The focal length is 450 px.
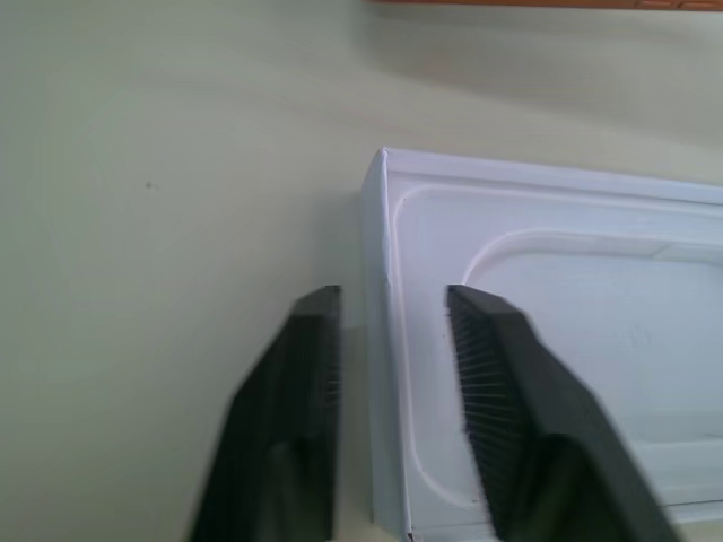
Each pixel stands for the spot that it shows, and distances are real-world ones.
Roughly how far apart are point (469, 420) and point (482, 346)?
1.5cm

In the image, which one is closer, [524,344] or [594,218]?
[524,344]

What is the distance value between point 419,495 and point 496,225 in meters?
0.071

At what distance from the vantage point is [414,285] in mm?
109

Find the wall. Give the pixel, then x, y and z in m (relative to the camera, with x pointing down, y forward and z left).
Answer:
(375, 340), at (0.017, 0.106, -0.005)

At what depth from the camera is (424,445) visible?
0.322ft

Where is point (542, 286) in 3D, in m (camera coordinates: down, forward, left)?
(0.004, 0.127, -0.054)

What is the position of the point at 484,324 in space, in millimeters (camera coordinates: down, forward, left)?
(9, 77, -22)

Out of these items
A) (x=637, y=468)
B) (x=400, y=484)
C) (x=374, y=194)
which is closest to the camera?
(x=637, y=468)

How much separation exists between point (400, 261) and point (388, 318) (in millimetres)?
16

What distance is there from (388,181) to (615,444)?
0.077 meters

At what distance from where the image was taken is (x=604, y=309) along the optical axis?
0.128 meters

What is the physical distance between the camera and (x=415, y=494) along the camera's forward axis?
86 millimetres

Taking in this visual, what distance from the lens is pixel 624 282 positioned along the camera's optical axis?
5.27 inches

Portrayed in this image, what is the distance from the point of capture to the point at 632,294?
0.133m

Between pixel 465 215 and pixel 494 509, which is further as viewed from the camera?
pixel 465 215

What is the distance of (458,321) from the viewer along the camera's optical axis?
3.53 inches

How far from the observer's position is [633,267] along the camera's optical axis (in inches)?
5.40
